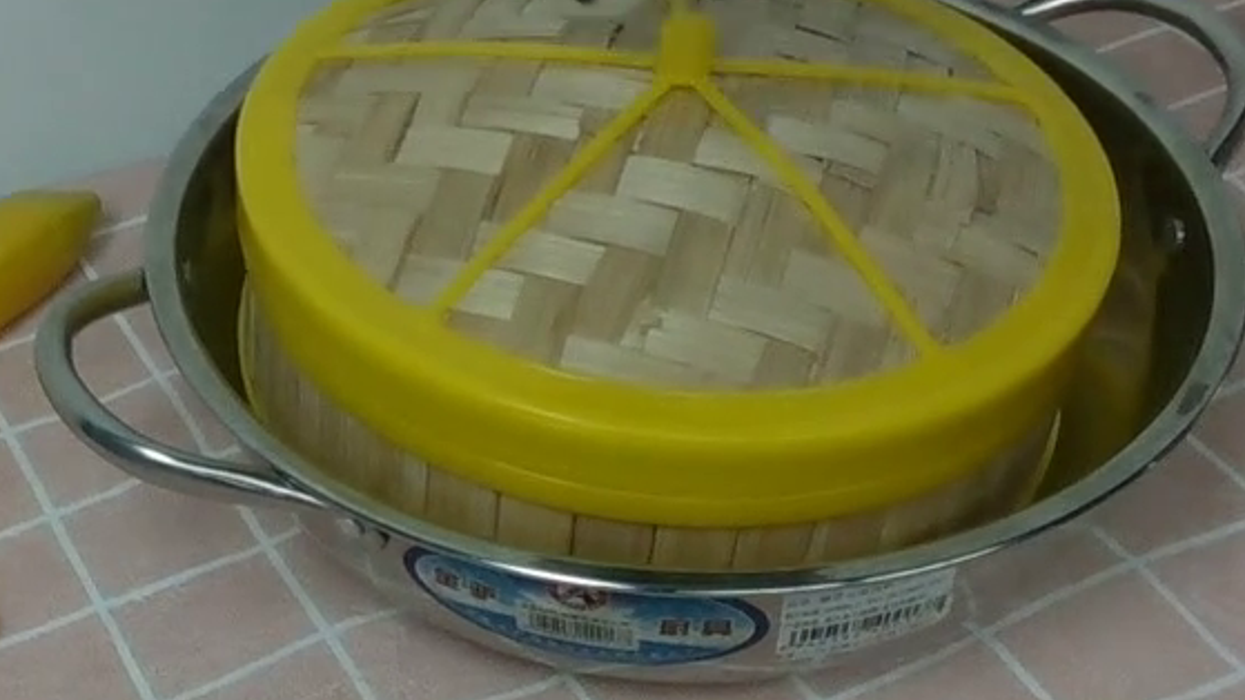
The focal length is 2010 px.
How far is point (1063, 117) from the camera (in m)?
0.491
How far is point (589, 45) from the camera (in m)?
0.498
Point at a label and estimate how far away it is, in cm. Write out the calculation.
Location: (629, 629)
Endpoints: (421, 591), (748, 644)
Span in the image = √((748 − 421)² + (644 − 591)²) = 331 px
Physical span ≈ 7.4 cm
Depth = focal length × physical span / span in the image = 2010 × 7.4 / 331 = 44.9 cm
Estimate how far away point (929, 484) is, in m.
0.435
